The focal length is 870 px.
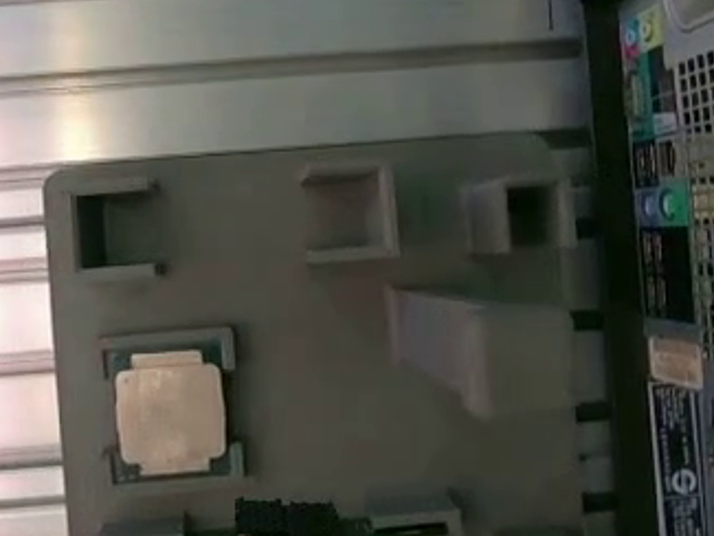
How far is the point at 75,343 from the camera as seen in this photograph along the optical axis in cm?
35.4

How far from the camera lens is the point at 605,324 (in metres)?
0.39

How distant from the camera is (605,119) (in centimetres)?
37.5

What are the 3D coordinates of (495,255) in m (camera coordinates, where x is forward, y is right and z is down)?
(0.384, 0.058, -0.006)

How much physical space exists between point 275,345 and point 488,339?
0.482 feet

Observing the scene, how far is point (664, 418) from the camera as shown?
38.5cm

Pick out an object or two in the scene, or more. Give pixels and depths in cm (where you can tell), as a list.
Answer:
- flat grey plastic fixture plate (411, 218)
- cpu (168, 411): 34.7 cm

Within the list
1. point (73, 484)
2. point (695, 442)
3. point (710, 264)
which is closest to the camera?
point (710, 264)

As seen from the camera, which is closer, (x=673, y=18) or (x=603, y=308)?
(x=673, y=18)

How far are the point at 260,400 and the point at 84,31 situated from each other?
0.17m

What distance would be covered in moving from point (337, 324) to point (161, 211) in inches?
3.46

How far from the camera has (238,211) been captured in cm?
36.4

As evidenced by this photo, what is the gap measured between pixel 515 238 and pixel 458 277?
29 millimetres

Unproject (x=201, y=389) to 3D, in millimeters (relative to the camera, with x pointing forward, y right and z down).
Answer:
(349, -63, 49)

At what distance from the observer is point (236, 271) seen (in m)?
0.36

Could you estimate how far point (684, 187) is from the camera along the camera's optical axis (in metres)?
0.34

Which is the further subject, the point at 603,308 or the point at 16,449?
the point at 603,308

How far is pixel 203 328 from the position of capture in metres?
0.36
